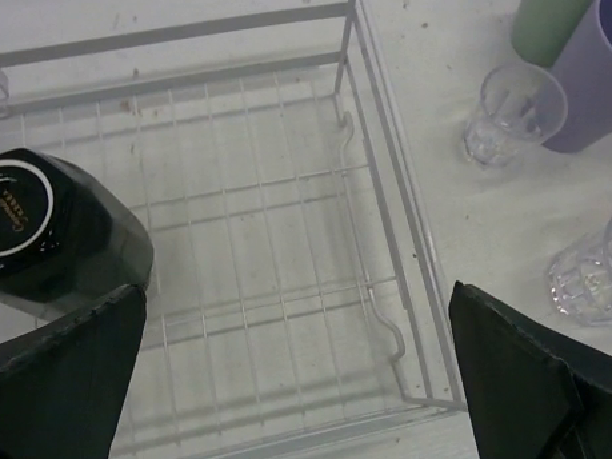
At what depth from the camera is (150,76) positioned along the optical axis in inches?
17.17

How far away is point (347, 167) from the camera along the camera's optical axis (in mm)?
417

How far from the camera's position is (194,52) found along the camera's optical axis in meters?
0.444

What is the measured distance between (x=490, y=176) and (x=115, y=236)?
29.3 cm

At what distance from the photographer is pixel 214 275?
0.390m

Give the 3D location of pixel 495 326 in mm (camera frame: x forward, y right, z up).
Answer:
(108, 40, -20)

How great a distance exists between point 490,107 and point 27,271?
34.6 cm

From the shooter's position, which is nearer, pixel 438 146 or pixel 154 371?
pixel 154 371

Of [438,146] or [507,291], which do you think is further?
[438,146]

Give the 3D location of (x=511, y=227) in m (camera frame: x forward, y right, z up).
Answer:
(0.409, 0.164, 0.002)

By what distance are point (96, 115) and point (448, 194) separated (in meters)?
0.291

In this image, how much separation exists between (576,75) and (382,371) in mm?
247

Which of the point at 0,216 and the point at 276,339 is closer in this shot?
the point at 0,216

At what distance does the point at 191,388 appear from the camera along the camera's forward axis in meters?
0.366

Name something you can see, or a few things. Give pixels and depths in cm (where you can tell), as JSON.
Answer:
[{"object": "black cup", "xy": [34, 232], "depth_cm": 23.4}, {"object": "white wire dish rack", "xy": [380, 219]}]

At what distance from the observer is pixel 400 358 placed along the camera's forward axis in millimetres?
377

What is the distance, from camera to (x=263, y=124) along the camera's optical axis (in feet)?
1.403

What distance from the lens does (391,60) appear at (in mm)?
450
